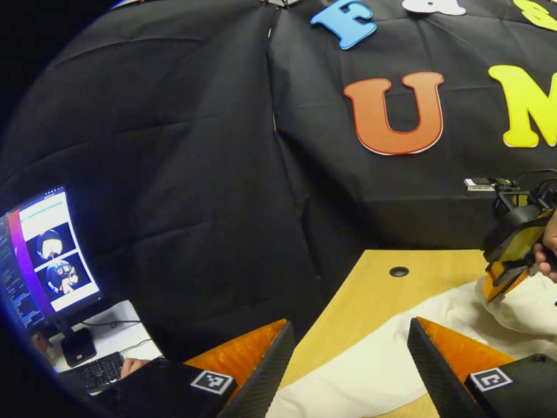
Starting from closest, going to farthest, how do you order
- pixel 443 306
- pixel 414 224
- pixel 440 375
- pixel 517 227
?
1. pixel 440 375
2. pixel 517 227
3. pixel 443 306
4. pixel 414 224

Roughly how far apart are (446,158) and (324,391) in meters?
0.66

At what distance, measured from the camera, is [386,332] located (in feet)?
1.06

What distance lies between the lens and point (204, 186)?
73.2 cm

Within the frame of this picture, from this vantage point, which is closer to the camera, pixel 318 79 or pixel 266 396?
pixel 266 396

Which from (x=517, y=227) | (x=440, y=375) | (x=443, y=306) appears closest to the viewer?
(x=440, y=375)

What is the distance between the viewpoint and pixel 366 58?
1.933 feet

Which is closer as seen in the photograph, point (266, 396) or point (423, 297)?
point (266, 396)

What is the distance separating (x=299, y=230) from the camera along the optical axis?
86.3 cm

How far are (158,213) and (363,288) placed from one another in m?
0.64

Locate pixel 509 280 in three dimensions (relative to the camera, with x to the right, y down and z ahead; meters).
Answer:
(0.316, 0.114, 0.201)

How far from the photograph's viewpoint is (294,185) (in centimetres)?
83.1

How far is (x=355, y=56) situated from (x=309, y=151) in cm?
41.0

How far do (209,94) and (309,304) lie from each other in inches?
38.14

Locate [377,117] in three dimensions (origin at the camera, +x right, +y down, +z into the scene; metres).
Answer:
(0.269, -0.315, 0.610)

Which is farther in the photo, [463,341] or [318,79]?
[318,79]

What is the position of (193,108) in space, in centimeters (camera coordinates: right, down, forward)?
(-29.7, -35.5, 67.4)

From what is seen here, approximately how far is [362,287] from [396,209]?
28.5 cm

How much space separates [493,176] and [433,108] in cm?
27.1

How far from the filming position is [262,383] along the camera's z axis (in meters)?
0.08

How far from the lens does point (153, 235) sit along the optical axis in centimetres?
68.8

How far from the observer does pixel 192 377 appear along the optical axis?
0.07 meters

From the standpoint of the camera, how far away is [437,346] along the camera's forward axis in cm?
7.8
